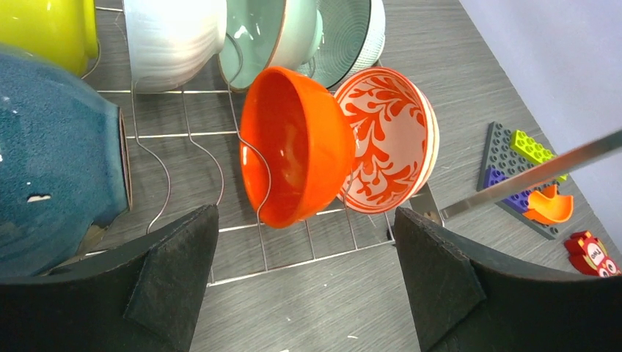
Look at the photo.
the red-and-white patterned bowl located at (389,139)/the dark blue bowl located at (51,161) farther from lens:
red-and-white patterned bowl
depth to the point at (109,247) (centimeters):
24.0
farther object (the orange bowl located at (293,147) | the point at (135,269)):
orange bowl located at (293,147)
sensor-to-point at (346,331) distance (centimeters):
28.1
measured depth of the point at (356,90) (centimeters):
27.3
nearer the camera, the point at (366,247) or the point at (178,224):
point at (178,224)
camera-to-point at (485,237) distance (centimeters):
38.1
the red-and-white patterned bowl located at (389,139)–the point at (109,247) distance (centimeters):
24.7
